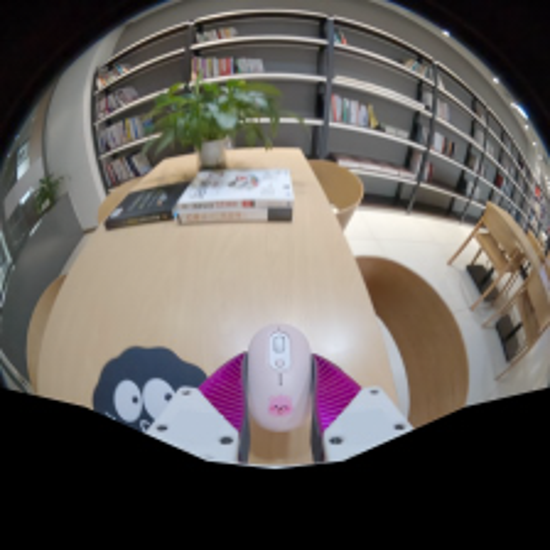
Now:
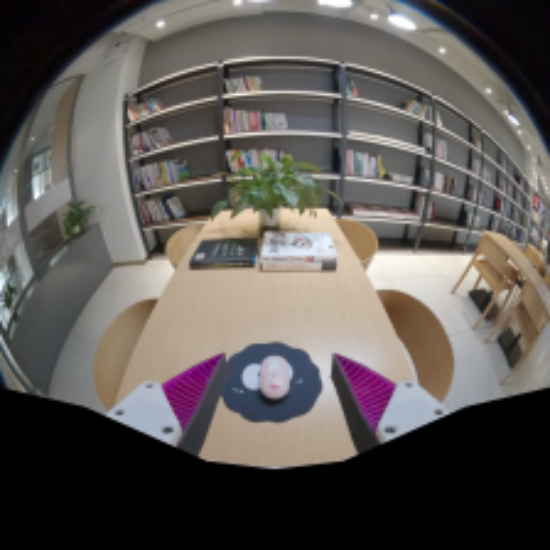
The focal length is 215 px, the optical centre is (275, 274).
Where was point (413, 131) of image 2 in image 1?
[411, 88]
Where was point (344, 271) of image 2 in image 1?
[305, 223]
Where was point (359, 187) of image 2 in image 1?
[346, 136]
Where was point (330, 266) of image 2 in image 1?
[282, 215]
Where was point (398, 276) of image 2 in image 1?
[389, 237]
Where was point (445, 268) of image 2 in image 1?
[441, 236]
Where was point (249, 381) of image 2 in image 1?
[119, 405]
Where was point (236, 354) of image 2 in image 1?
[111, 359]
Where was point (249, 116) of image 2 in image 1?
[220, 63]
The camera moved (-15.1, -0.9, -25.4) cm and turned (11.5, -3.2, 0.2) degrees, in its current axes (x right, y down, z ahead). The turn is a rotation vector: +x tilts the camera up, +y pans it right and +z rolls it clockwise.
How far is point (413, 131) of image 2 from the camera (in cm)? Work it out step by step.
In image 1: (411, 88)
Lens distortion: too large to triangulate
Depth by eye ≈ 166.4 cm
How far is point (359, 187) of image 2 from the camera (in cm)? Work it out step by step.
In image 1: (346, 136)
Lens distortion: too large to triangulate
Depth by eye ≈ 219.8 cm
